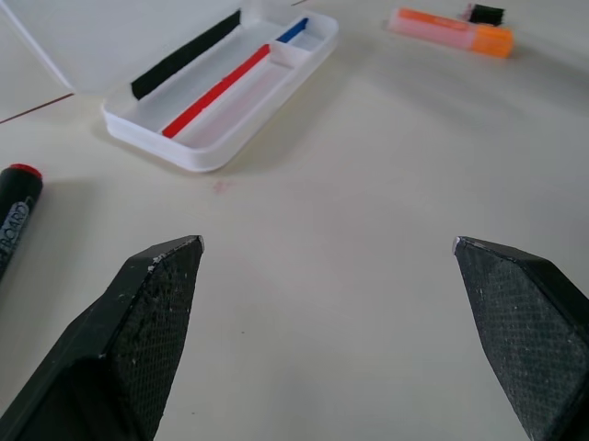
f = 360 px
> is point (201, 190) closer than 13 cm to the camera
nope
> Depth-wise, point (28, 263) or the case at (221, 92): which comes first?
point (28, 263)
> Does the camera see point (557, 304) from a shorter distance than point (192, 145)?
yep
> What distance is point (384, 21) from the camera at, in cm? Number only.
38.0
